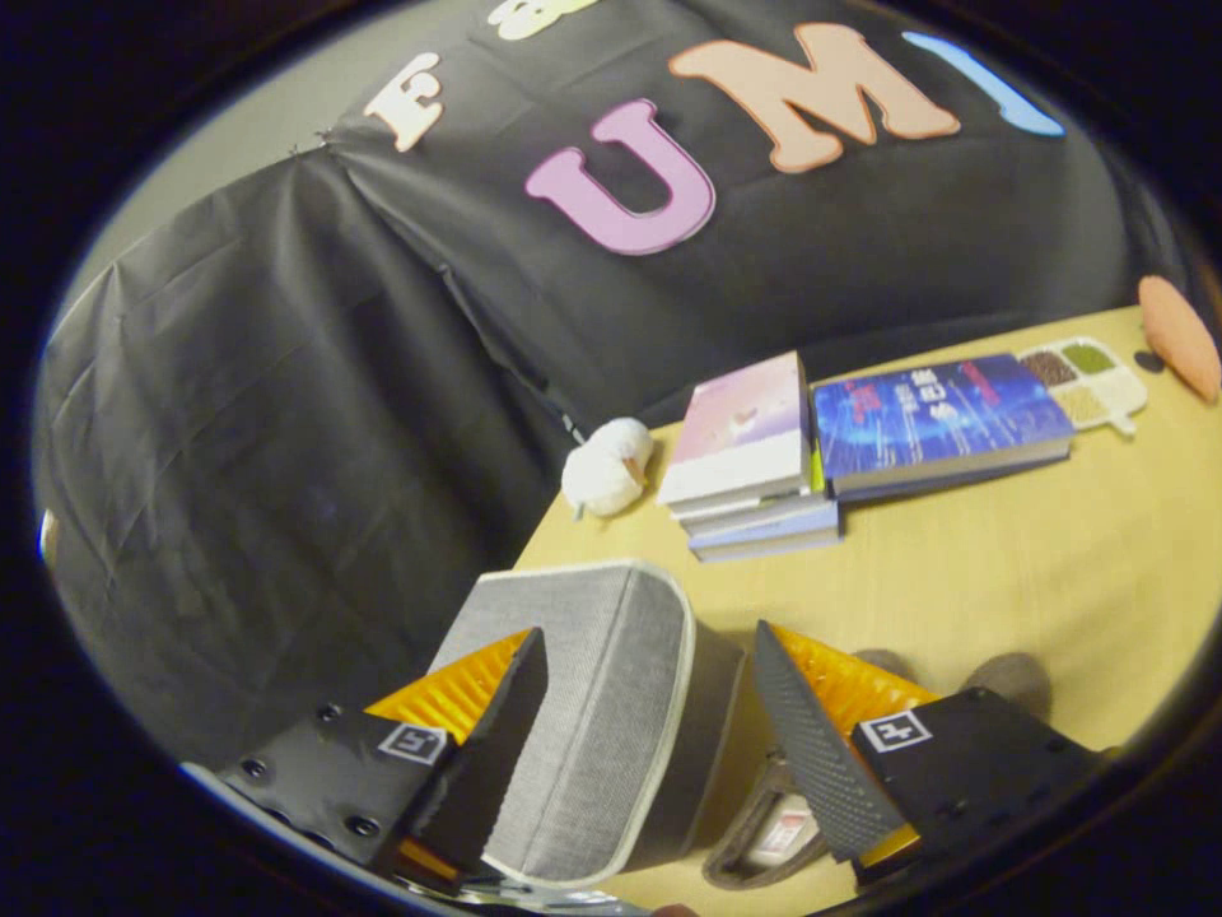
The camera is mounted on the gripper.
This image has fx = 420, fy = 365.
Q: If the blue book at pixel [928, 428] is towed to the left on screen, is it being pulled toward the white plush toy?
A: yes
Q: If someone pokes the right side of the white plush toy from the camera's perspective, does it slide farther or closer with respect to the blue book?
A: farther
